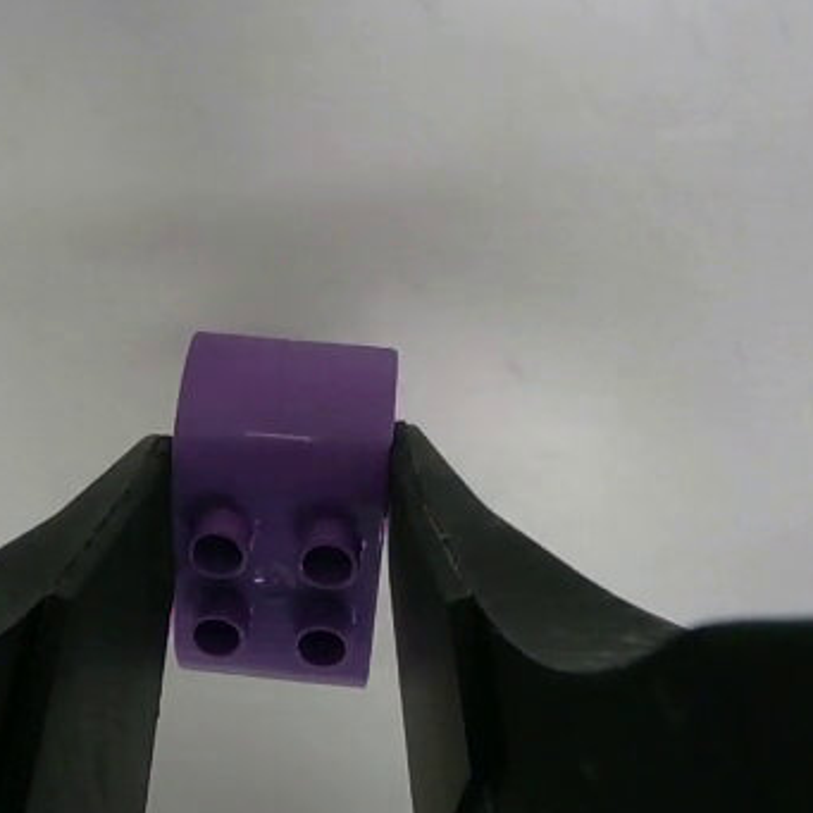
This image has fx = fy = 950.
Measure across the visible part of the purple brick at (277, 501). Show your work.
Physical size ≈ 5.2 cm
Edges: (262, 675), (291, 343)
Size in the image = sqrt((291 - 262)^2 + (675 - 343)^2) = 333 px
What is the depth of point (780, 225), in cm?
20.9
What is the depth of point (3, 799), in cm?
6.5
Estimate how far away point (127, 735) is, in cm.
10.4
